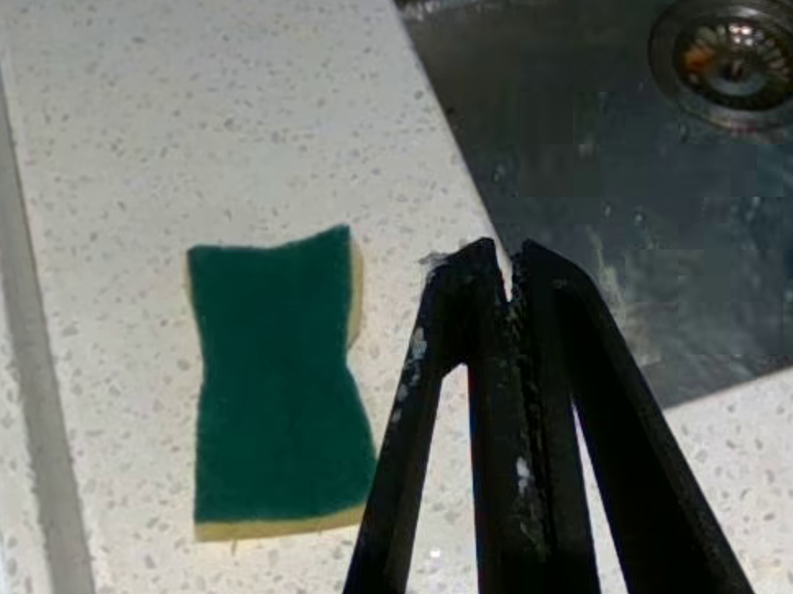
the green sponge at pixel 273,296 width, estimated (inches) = 1.9
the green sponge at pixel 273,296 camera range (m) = 0.351
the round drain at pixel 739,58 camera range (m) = 0.705
